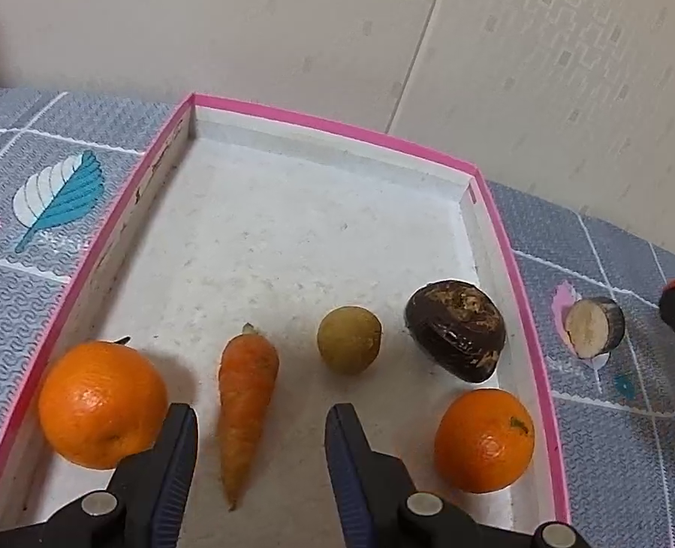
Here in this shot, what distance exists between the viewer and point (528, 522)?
151 millimetres

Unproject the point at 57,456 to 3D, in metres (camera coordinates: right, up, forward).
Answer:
(-0.092, -0.061, 0.125)

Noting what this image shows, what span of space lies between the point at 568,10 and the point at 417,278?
219mm

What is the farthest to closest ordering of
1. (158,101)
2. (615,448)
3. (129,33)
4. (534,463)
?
(158,101) > (129,33) > (615,448) > (534,463)

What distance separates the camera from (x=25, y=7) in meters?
0.233

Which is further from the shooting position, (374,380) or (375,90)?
(375,90)

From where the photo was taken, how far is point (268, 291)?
20.2cm

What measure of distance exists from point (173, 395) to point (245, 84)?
8.94 inches

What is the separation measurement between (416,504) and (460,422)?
8.1 cm

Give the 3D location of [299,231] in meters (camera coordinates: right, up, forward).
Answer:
(-0.019, 0.021, 0.233)

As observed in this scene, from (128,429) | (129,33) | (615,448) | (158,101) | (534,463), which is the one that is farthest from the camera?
(158,101)

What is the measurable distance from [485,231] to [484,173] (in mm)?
113

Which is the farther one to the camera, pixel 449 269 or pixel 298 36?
pixel 298 36

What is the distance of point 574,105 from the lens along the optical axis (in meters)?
0.301

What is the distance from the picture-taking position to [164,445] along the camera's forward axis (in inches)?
3.51

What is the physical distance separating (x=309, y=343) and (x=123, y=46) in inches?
9.61

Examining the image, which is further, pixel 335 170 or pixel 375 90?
pixel 375 90

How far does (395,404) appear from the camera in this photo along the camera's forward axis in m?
0.182

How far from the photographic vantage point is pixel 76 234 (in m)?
0.193

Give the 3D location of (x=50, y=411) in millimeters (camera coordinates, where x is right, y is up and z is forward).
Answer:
(-78, -38, 106)

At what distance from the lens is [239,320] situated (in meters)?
0.186

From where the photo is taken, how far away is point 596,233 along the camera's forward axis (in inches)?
13.54

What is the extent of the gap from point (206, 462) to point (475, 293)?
0.133 metres
